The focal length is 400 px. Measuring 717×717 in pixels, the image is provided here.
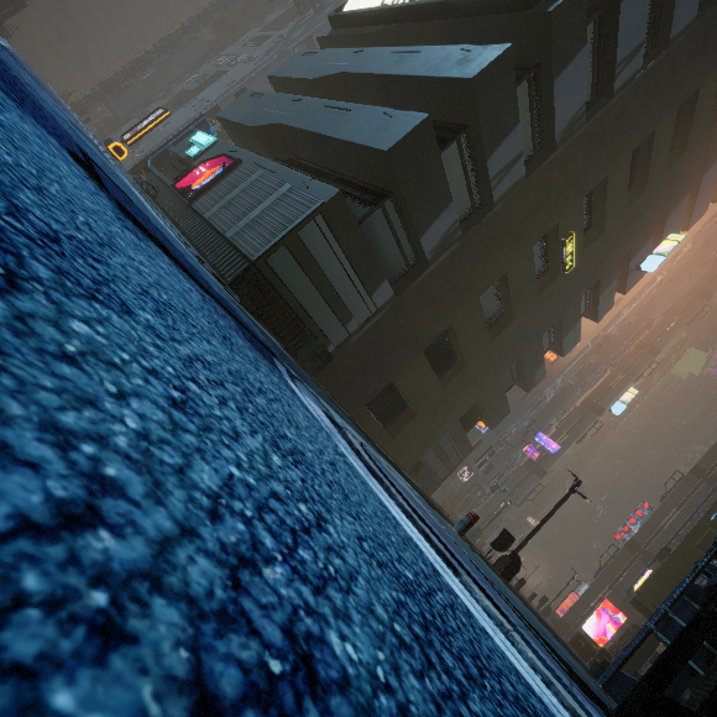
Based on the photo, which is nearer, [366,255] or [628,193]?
[366,255]

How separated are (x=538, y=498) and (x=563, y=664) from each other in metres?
61.3

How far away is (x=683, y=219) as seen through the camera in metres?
22.4

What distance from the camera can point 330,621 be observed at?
0.63 meters

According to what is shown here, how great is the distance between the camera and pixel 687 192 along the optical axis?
68.3ft

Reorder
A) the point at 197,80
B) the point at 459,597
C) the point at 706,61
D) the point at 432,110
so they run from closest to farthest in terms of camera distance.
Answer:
the point at 459,597
the point at 432,110
the point at 706,61
the point at 197,80

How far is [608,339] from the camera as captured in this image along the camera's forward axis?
34816mm

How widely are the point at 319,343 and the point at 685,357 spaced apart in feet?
271

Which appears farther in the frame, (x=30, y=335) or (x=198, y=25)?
(x=198, y=25)

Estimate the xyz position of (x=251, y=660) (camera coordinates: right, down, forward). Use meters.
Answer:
(-0.11, 0.31, 0.42)

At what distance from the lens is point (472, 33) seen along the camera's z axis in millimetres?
12277

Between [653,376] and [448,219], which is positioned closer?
[448,219]

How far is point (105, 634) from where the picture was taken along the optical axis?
1.01 ft

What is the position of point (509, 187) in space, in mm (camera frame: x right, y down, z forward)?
(4941, -5594, 12656)

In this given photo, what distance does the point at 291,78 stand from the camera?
16084mm

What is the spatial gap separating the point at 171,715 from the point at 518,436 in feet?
135

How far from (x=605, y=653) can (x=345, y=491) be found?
23496mm

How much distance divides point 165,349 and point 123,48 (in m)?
103

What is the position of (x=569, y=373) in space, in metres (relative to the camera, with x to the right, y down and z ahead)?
(18.69, 1.32, 34.66)

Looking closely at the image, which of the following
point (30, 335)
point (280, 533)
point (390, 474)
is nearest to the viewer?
point (30, 335)

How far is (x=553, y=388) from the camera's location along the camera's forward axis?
1307 inches

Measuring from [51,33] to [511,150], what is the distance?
94495 millimetres

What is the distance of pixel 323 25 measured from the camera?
31.4 m
